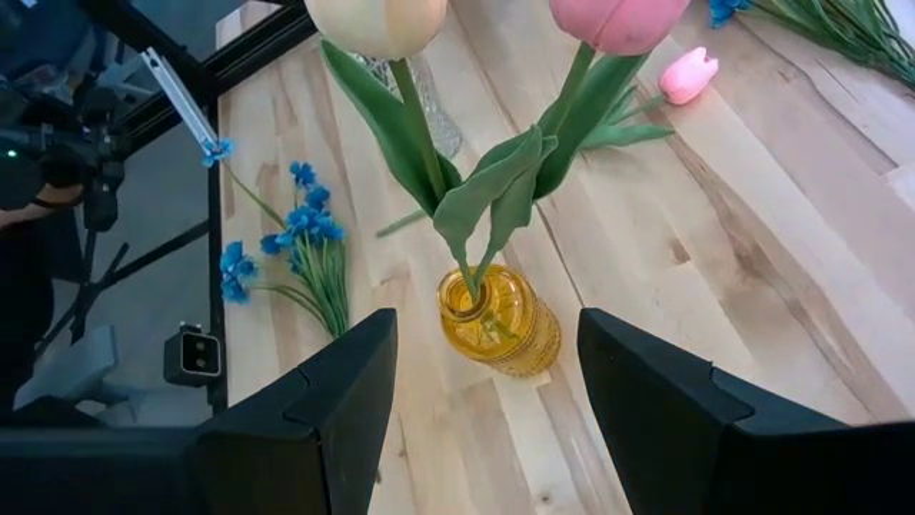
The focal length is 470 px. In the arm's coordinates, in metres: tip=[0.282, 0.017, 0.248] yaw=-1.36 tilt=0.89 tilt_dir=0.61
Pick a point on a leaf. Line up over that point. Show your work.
Leaf: pixel (611, 135)
Spot straight below the gripper: (629, 425)
Offset right in the image ≈ 0.021 m (measured parallel to the ground, though from here the point appears left of the landing spot)
Offset up in the image ≈ 0.234 m
Image right, in the arm's axes = (cos(yaw), sin(yaw)) = (cos(-1.36), sin(-1.36)) = (0.209, -0.978)
Image up, in the arm's axes = (-sin(yaw), cos(yaw)) = (0.978, 0.209)
Move = offset right * image right + offset up * image up = 0.021 * (0.209, -0.978) + 0.234 * (0.978, 0.209) = (0.233, 0.028) m
Goal = tip + move = (0.282, 0.017) + (0.233, 0.028) = (0.515, 0.045) m
Distance to move = sqrt(0.233^2 + 0.028^2) = 0.235 m
Lined up already (within 0.02 m)? 0.235 >= 0.02, so no
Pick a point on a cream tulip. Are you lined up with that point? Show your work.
Cream tulip: pixel (382, 29)
Spot straight below the gripper: (629, 425)
Offset right in the image ≈ -0.007 m
Offset up in the image ≈ 0.055 m
Image right, in the arm's axes = (cos(yaw), sin(yaw)) = (cos(-1.36), sin(-1.36)) = (0.209, -0.978)
Image up, in the arm's axes = (-sin(yaw), cos(yaw)) = (0.978, 0.209)
Move = offset right * image right + offset up * image up = -0.007 * (0.209, -0.978) + 0.055 * (0.978, 0.209) = (0.052, 0.018) m
Goal = tip + move = (0.282, 0.017) + (0.052, 0.018) = (0.334, 0.035) m
Distance to move = sqrt(0.052^2 + 0.018^2) = 0.055 m
Lined up (within 0.02 m)? 0.055 >= 0.02, so no
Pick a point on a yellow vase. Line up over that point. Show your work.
Yellow vase: pixel (501, 329)
Spot straight below the gripper: (629, 425)
Offset right in the image ≈ -0.057 m
Offset up in the image ≈ 0.049 m
Image right, in the arm's axes = (cos(yaw), sin(yaw)) = (cos(-1.36), sin(-1.36)) = (0.209, -0.978)
Image up, in the arm's axes = (-sin(yaw), cos(yaw)) = (0.978, 0.209)
Move = offset right * image right + offset up * image up = -0.057 * (0.209, -0.978) + 0.049 * (0.978, 0.209) = (0.036, 0.066) m
Goal = tip + move = (0.282, 0.017) + (0.036, 0.066) = (0.318, 0.083) m
Distance to move = sqrt(0.036^2 + 0.066^2) = 0.075 m
Lined up already (within 0.02 m)? 0.075 >= 0.02, so no
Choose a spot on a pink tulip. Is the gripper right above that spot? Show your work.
Pink tulip: pixel (688, 76)
Spot straight below the gripper: (629, 425)
Offset right in the image ≈ 0.088 m
Offset up in the image ≈ 0.257 m
Image right, in the arm's axes = (cos(yaw), sin(yaw)) = (cos(-1.36), sin(-1.36)) = (0.209, -0.978)
Image up, in the arm's axes = (-sin(yaw), cos(yaw)) = (0.978, 0.209)
Move = offset right * image right + offset up * image up = 0.088 * (0.209, -0.978) + 0.257 * (0.978, 0.209) = (0.270, -0.032) m
Goal = tip + move = (0.282, 0.017) + (0.270, -0.032) = (0.552, -0.015) m
Distance to move = sqrt(0.270^2 + (-0.032)^2) = 0.272 m
Lined up (within 0.02 m)? 0.272 >= 0.02, so no
